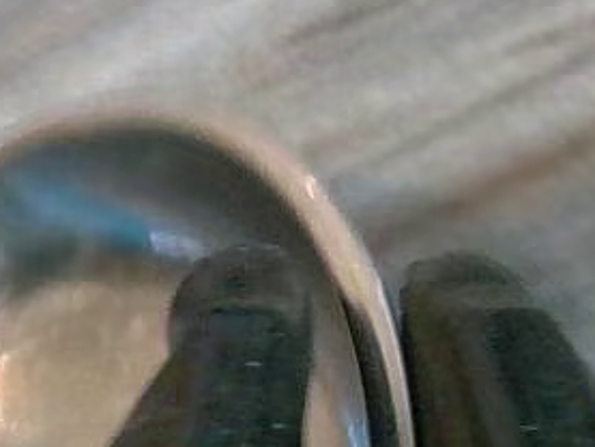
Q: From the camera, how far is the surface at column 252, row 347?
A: 0.077 meters
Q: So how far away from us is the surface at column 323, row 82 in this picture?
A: 0.181 meters
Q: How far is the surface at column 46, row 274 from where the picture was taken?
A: 0.175 meters
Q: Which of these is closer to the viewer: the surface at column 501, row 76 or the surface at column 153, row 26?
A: the surface at column 501, row 76
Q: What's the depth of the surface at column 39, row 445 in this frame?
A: 0.159 meters
